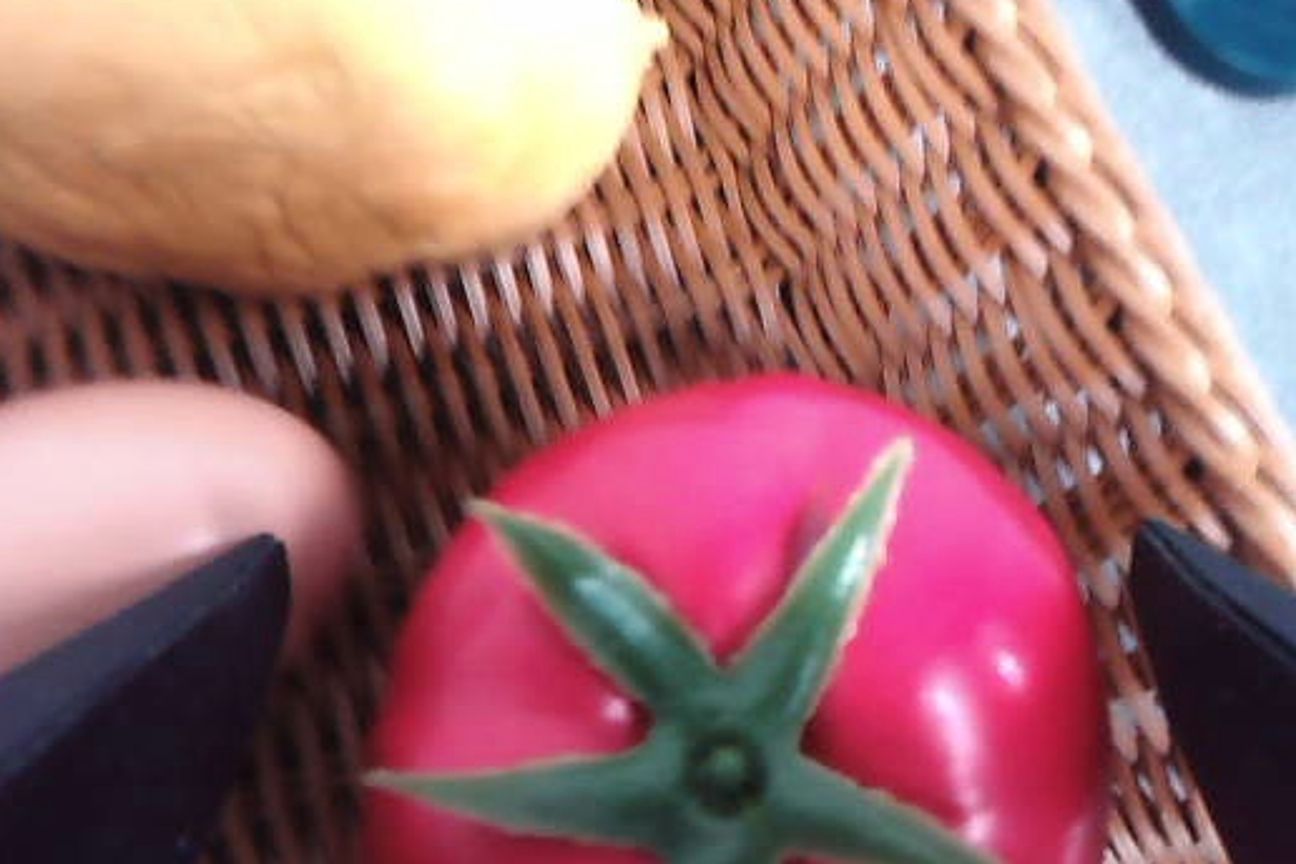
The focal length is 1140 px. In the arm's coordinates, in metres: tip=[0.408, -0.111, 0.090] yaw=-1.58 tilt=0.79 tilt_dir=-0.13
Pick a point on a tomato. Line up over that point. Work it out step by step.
Tomato: pixel (960, 696)
Going straight down, the gripper lands at: (723, 559)
Error right in the picture ~ 0.020 m
Error up in the picture ~ -0.016 m
Picture right, in the arm's axes = (cos(yaw), sin(yaw)) = (cos(-1.58), sin(-1.58)) = (-0.009, -1.000)
Picture up, in the arm's axes = (-sin(yaw), cos(yaw)) = (1.000, -0.009)
Move = error right * picture right + error up * picture up = 0.020 * (-0.009, -1.000) + (-0.016) * (1.000, -0.009) = (-0.016, -0.020) m
New position = tip + move = (0.408, -0.111) + (-0.016, -0.020) = (0.392, -0.131) m
Distance to move = sqrt((-0.016)**2 + (-0.020)**2) = 0.026 m
Already lined up (within 0.02 m)? 0.026 >= 0.02, so no
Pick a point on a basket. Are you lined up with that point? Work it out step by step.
Basket: pixel (877, 184)
Going straight down, the gripper lands at: (723, 559)
Error right in the picture ~ 0.027 m
Error up in the picture ~ 0.061 m
Picture right, in the arm's axes = (cos(yaw), sin(yaw)) = (cos(-1.58), sin(-1.58)) = (-0.009, -1.000)
Picture up, in the arm's axes = (-sin(yaw), cos(yaw)) = (1.000, -0.009)
Move = error right * picture right + error up * picture up = 0.027 * (-0.009, -1.000) + 0.061 * (1.000, -0.009) = (0.061, -0.028) m
New position = tip + move = (0.408, -0.111) + (0.061, -0.028) = (0.469, -0.139) m
Distance to move = sqrt(0.061**2 + (-0.028)**2) = 0.067 m
Lined up (within 0.02 m)? 0.067 >= 0.02, so no
